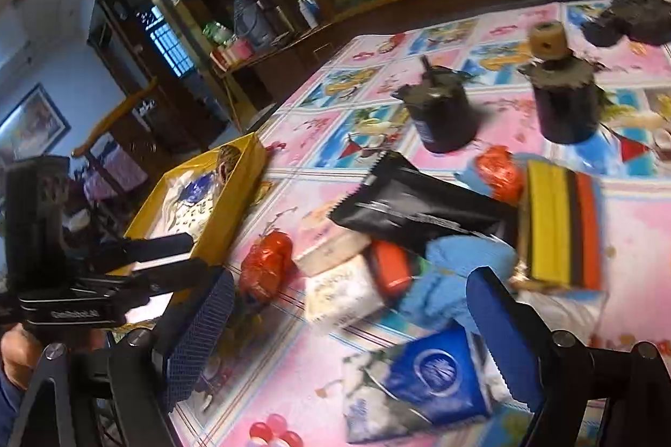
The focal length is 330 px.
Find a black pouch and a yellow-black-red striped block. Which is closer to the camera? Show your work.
Black pouch: pixel (419, 210), depth ≈ 19.6 cm
Yellow-black-red striped block: pixel (561, 226), depth ≈ 15.3 cm
Comparison: 15.3 < 19.6
Closer: yellow-black-red striped block
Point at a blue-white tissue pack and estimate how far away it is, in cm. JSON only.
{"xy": [424, 385], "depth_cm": 13.5}
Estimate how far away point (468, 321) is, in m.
0.14
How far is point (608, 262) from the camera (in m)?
0.15
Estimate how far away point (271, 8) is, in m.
1.73
